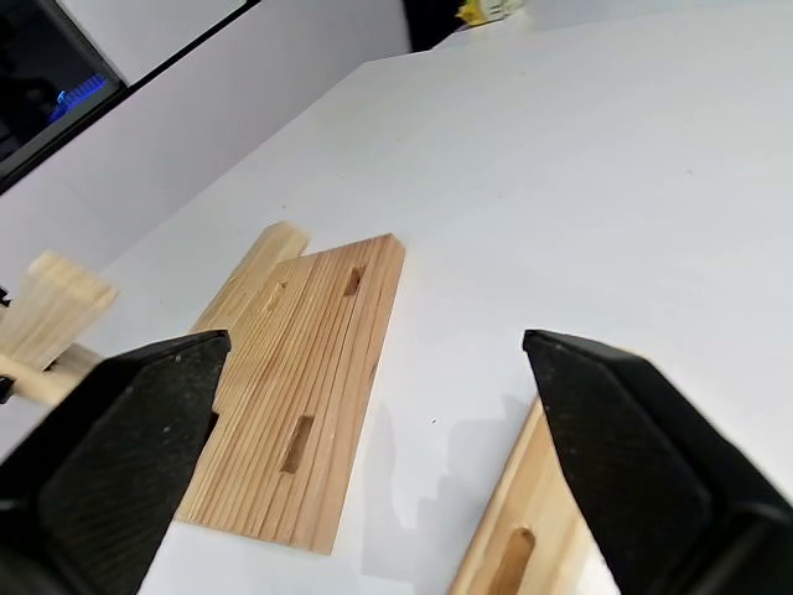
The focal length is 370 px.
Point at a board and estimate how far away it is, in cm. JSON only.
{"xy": [274, 470], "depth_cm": 23.6}
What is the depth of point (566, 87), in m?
0.368
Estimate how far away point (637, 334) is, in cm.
18.7
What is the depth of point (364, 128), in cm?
58.5
